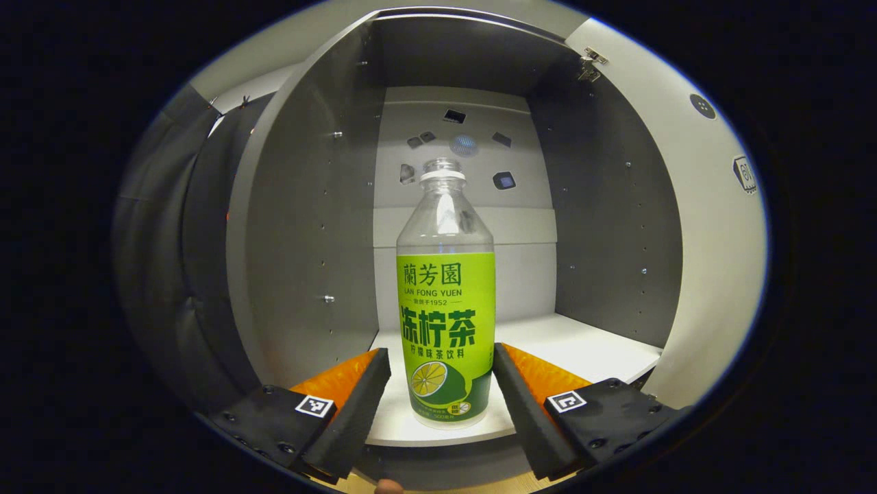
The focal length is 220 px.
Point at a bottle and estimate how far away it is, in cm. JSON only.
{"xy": [446, 272], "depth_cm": 10.7}
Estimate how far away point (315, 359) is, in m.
0.13
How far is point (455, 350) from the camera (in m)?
0.11
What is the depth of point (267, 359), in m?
0.07
